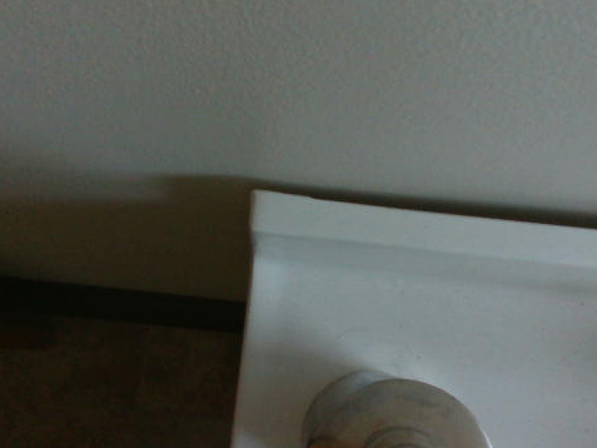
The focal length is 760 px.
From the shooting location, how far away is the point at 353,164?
1.011 feet

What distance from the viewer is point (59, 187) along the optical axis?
41.6 cm

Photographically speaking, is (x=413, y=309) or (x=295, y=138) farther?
(x=413, y=309)

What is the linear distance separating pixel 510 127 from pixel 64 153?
7.88 inches

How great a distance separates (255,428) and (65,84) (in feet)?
0.63

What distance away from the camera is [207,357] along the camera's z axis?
121.6 cm

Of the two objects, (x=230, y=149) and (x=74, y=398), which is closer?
(x=230, y=149)

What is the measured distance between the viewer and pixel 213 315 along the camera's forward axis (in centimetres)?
119.3

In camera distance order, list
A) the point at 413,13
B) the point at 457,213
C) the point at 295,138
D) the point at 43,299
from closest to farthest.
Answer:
1. the point at 413,13
2. the point at 295,138
3. the point at 457,213
4. the point at 43,299

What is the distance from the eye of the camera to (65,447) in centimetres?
120.0

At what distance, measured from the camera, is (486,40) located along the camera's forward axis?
0.20 meters

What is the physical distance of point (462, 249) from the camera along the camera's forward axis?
1.070ft

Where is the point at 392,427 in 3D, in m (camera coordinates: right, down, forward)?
(0.028, 0.062, 0.228)

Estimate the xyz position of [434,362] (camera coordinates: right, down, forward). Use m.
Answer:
(0.069, 0.070, 0.380)

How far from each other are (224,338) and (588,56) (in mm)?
1059

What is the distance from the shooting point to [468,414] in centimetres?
25.0

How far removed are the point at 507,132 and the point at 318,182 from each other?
102 mm

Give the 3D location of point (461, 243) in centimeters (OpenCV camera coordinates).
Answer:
(7.0, 0.8, 32.6)

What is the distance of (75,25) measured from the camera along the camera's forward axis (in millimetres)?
221

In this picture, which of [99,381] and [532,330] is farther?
[99,381]

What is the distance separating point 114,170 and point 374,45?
7.48 inches

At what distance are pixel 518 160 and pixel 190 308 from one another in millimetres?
960

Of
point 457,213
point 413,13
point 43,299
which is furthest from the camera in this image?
point 43,299
